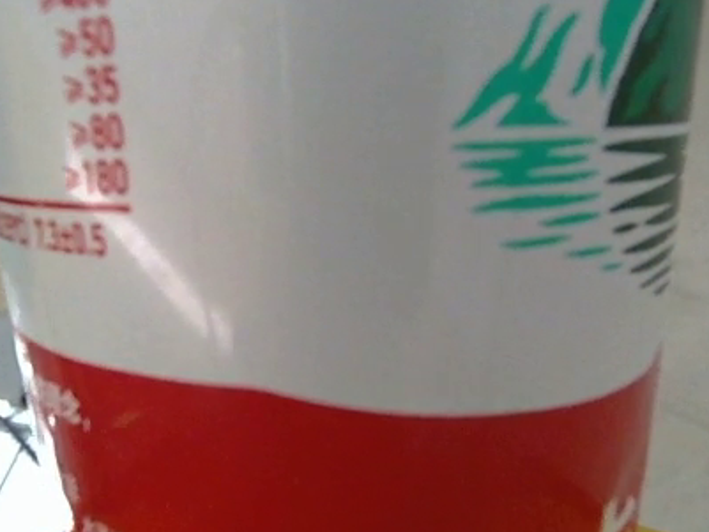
the bottle at (349, 216)-the spot at pixel (702, 200) closer to camera: the bottle at (349, 216)
Euclidean the bottle at (349, 216)–the spot at pixel (702, 200): 12.1 in
measured distance the spot at pixel (112, 75) to the spot at pixel (57, 204): 0.4 in
depth at the spot at pixel (160, 364): 2.0 in
range to the spot at pixel (469, 398): 2.1 in
